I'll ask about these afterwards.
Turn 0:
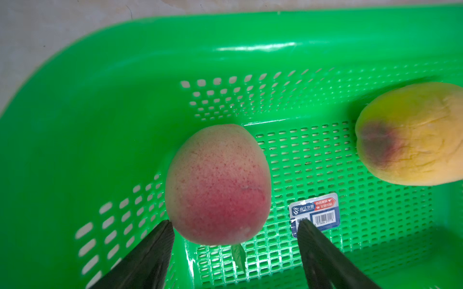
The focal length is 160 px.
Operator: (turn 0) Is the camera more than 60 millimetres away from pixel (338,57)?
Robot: yes
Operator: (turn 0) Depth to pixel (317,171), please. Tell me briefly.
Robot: Looks like 164 millimetres.
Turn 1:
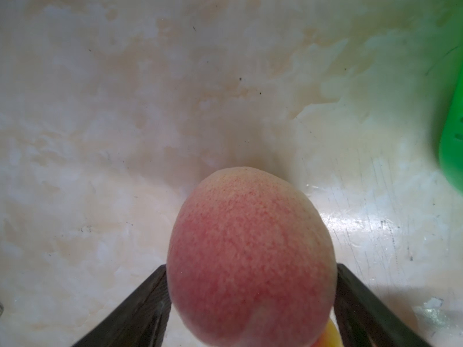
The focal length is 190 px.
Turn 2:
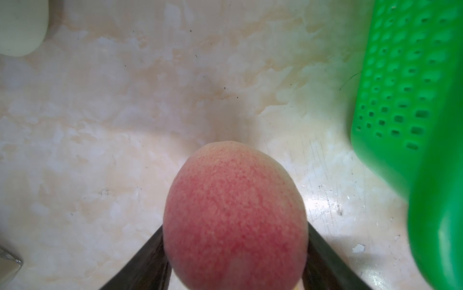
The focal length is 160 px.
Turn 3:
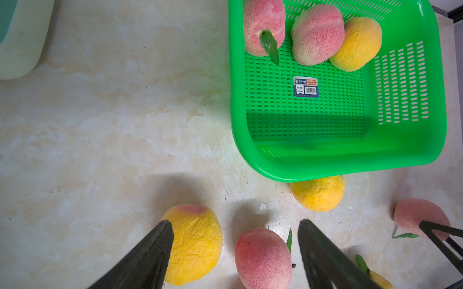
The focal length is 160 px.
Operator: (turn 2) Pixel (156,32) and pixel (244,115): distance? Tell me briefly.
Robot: The distance is about 90 millimetres.
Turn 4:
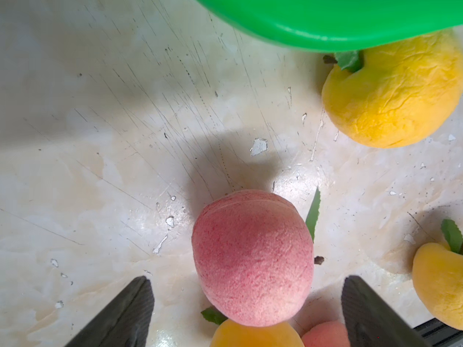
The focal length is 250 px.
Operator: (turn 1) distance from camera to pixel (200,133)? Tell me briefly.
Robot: Looks like 116 millimetres.
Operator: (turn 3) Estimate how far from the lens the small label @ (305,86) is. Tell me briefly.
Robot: 287 millimetres.
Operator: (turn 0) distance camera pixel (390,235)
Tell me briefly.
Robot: Depth: 181 millimetres.
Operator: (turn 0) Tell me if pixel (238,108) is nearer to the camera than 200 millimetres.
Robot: yes
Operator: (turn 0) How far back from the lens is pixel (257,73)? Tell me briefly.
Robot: It's roughly 71 millimetres from the lens.
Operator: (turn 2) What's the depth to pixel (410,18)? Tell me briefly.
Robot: Depth: 85 millimetres.
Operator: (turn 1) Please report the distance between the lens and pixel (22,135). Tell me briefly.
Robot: The camera is 132 millimetres from pixel (22,135).
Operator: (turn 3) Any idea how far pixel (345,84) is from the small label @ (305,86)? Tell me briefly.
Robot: Best guess: 101 millimetres.
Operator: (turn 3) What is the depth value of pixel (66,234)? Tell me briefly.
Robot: 184 millimetres, roughly.
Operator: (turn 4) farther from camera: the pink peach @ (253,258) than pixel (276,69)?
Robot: no
